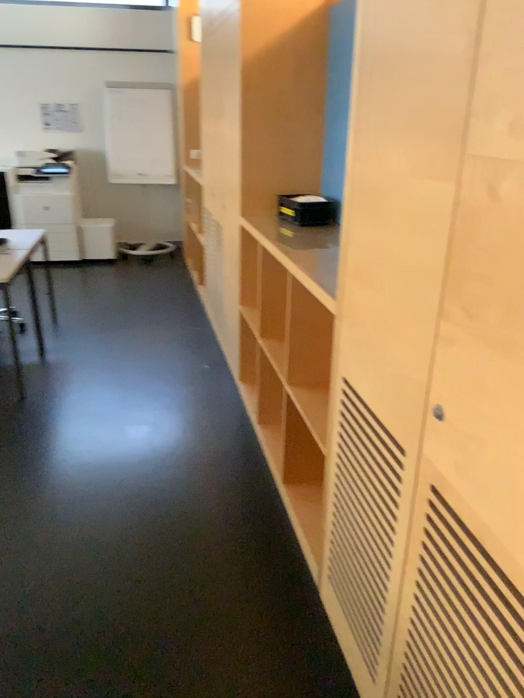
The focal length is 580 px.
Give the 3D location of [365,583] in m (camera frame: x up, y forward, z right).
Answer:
(-0.68, 1.64, 0.30)

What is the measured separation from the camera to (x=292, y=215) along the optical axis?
2826 millimetres

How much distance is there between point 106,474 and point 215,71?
2.67m

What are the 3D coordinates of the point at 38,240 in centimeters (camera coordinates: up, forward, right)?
(72, 410, -157)

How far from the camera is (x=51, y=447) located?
291cm

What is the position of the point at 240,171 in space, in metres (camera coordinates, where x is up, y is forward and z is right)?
(0.90, 3.08, -0.11)

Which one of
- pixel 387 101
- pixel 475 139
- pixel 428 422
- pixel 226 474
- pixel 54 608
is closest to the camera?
pixel 475 139

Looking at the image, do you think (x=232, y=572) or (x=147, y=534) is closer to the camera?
(x=232, y=572)

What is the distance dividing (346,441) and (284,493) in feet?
2.85

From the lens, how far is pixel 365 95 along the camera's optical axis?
1.38 meters

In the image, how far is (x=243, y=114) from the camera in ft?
9.71

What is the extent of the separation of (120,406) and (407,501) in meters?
2.32

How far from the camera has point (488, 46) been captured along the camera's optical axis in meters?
0.92

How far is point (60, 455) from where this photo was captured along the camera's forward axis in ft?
9.34

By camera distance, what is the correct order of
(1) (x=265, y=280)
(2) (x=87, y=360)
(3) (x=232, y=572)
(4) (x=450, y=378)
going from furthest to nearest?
(2) (x=87, y=360)
(1) (x=265, y=280)
(3) (x=232, y=572)
(4) (x=450, y=378)

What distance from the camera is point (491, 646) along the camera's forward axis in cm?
101

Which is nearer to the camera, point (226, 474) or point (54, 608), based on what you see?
point (54, 608)

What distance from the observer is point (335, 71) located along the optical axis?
2.83m

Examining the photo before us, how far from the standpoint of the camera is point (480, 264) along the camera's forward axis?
979mm

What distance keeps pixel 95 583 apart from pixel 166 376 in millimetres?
1759

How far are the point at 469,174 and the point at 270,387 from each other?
2.01 m

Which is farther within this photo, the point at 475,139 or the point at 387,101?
the point at 387,101

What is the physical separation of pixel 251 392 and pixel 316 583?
1.47 meters
